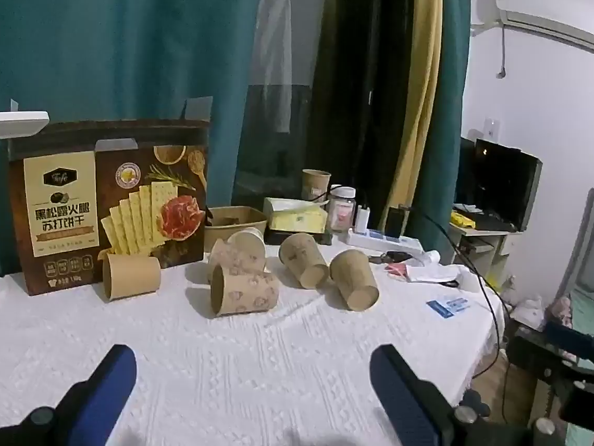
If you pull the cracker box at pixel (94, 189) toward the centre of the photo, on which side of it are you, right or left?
right
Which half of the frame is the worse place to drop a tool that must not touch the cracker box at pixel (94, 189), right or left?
left
